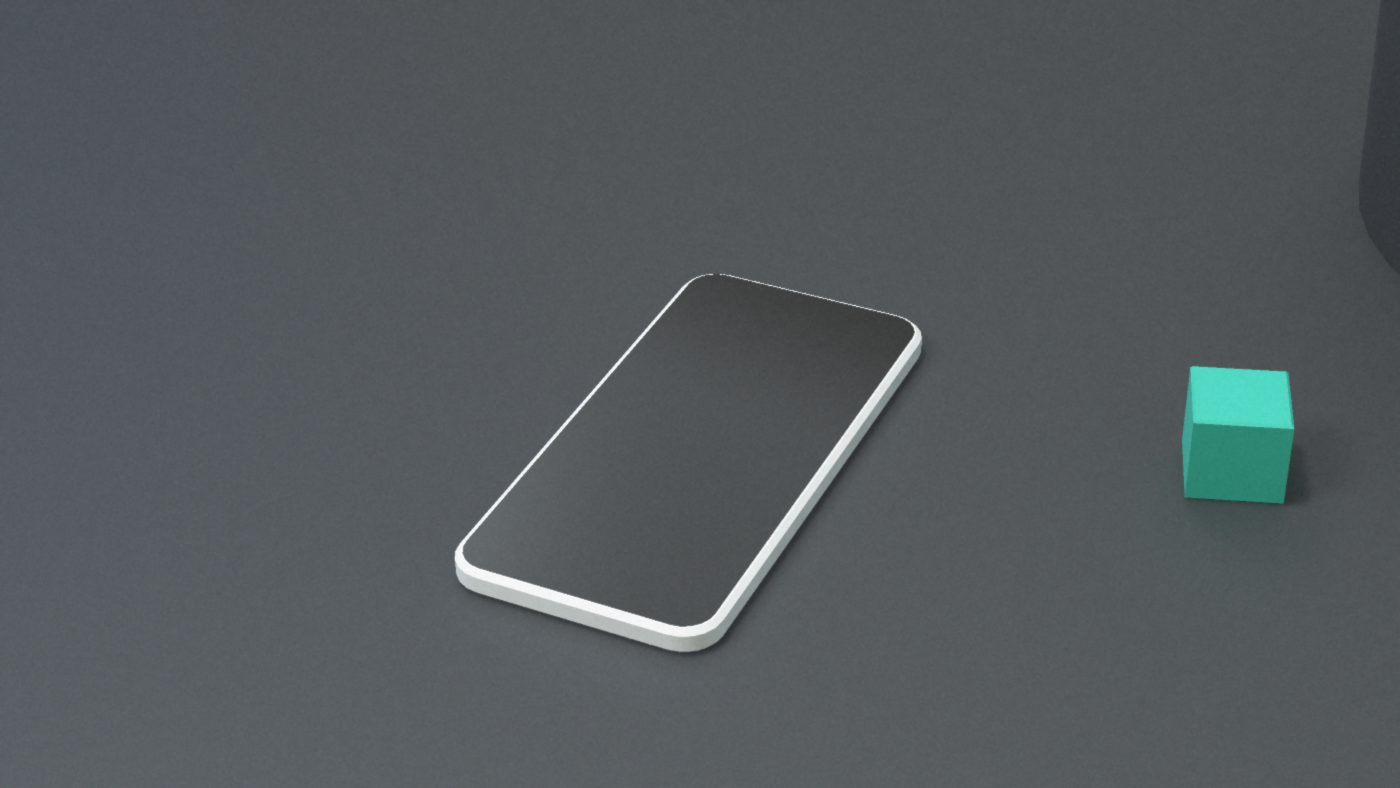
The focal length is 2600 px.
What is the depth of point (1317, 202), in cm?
83.7
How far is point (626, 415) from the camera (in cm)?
73.3
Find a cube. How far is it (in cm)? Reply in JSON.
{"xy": [1237, 435], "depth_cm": 69.6}
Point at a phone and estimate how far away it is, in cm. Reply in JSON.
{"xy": [691, 462], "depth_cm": 71.4}
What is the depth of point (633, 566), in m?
0.677
